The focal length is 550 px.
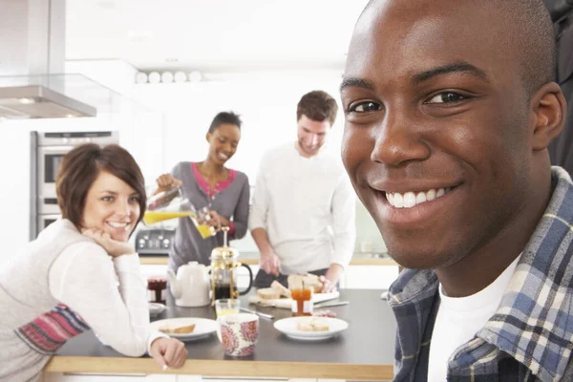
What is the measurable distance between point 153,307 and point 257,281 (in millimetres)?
639

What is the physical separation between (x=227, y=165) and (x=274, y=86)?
0.79m

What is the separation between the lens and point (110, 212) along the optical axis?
1.61 meters

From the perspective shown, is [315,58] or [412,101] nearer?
[412,101]

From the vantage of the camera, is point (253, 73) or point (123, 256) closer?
point (123, 256)

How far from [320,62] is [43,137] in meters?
2.34

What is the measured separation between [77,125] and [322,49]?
2.03 metres

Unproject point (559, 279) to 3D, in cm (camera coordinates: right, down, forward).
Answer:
(27, 9, 55)

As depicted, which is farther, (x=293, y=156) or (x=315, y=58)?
(x=315, y=58)

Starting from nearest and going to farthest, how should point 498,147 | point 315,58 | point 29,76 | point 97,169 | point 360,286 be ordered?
point 498,147
point 97,169
point 29,76
point 360,286
point 315,58

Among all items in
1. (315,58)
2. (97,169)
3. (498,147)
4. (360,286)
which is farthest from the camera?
(315,58)

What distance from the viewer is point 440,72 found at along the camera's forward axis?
504 mm

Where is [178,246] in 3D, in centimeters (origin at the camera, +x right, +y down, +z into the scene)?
(-49, 25, 248)

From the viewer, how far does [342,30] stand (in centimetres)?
393

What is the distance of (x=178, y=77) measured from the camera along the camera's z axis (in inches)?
190

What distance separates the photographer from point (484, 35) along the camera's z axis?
1.65 ft

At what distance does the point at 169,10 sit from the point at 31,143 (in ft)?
5.44

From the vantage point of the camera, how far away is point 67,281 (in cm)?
138

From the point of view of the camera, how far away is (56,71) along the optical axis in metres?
2.53

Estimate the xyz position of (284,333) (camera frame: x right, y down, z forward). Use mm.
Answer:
(-7, 391, 1513)

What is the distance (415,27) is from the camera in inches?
20.6

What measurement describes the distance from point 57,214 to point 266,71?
2143 mm

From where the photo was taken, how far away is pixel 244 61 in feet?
15.7
